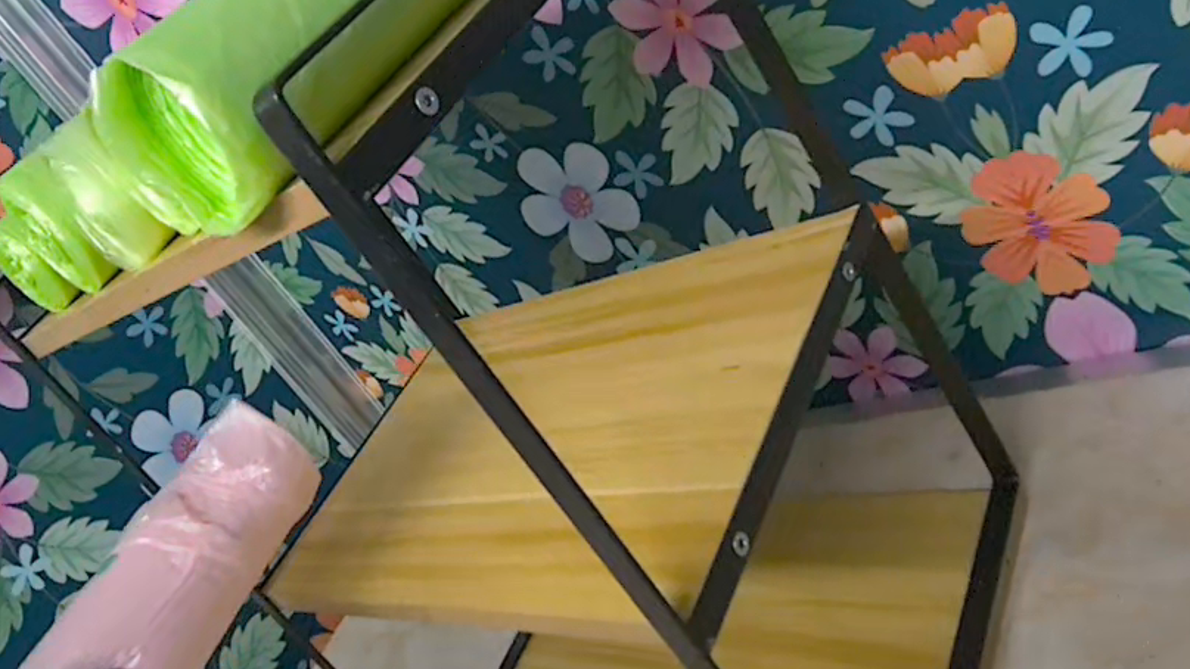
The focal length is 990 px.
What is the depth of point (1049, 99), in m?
0.482
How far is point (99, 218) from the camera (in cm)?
34.7
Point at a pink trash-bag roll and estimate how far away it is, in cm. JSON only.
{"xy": [151, 619], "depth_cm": 34.2}
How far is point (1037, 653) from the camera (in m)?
0.423
